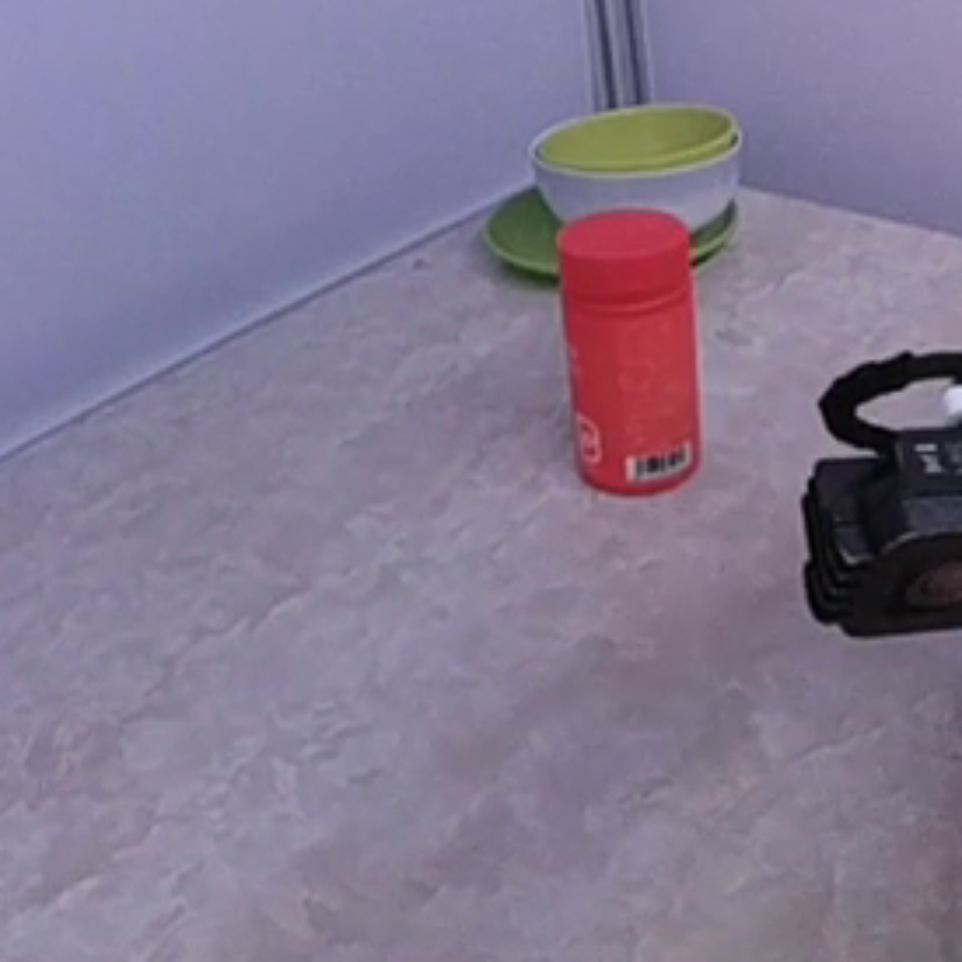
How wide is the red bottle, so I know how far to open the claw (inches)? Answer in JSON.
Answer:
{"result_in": 1.9}
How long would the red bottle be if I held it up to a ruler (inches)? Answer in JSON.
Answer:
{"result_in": 4.4}
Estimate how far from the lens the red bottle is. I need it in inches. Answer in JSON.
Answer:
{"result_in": 17.8}
